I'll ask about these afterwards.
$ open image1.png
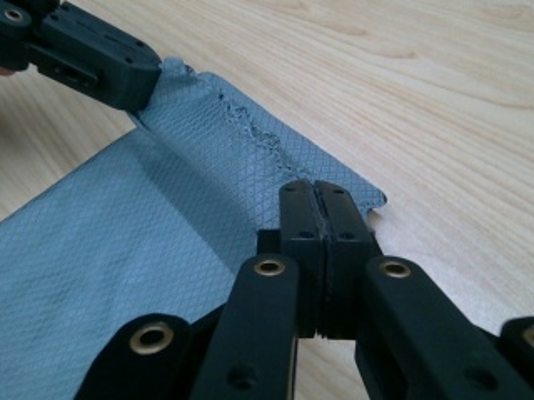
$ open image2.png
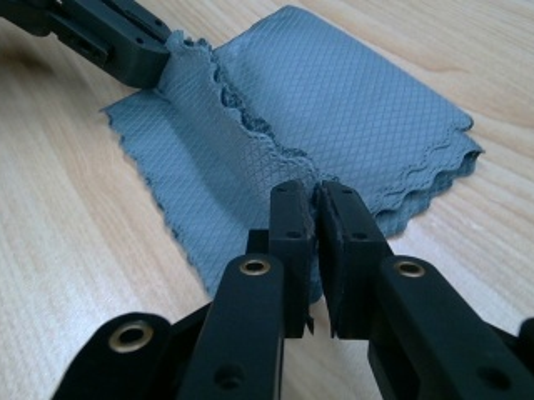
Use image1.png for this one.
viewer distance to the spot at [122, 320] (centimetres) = 12
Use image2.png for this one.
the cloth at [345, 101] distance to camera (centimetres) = 15
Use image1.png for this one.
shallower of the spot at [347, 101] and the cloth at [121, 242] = cloth at [121, 242]
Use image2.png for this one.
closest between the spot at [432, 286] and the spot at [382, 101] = spot at [432, 286]
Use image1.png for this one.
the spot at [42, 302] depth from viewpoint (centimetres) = 14
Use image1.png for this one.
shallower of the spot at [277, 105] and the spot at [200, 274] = spot at [200, 274]
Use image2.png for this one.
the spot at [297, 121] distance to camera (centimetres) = 15
